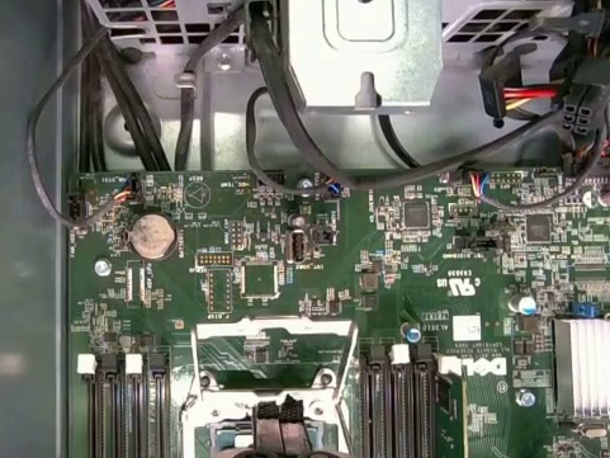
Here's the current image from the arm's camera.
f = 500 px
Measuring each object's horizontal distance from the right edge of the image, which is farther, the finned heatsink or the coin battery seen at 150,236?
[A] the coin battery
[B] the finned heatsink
A
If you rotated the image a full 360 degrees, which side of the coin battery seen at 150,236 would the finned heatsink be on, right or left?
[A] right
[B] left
A
